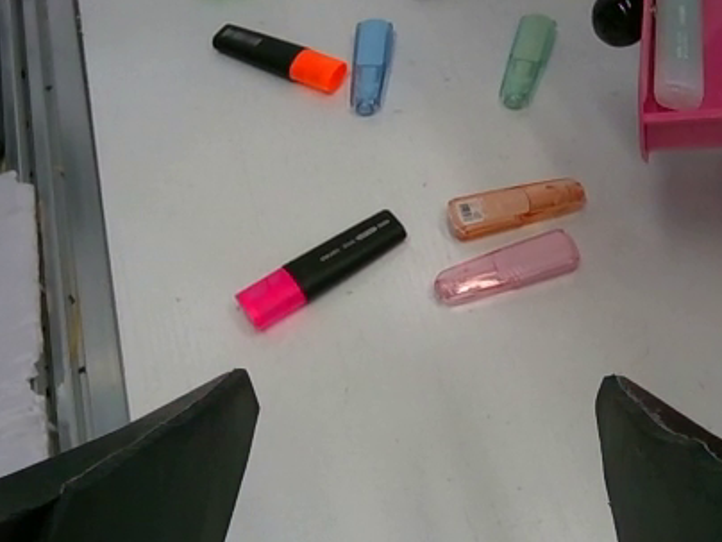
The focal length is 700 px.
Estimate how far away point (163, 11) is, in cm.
53.9
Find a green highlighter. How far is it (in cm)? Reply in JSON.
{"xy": [535, 36], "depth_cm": 49.2}
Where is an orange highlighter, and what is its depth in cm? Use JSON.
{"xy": [486, 213], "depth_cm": 41.9}
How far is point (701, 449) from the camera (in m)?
0.100
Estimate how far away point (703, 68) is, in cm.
33.1
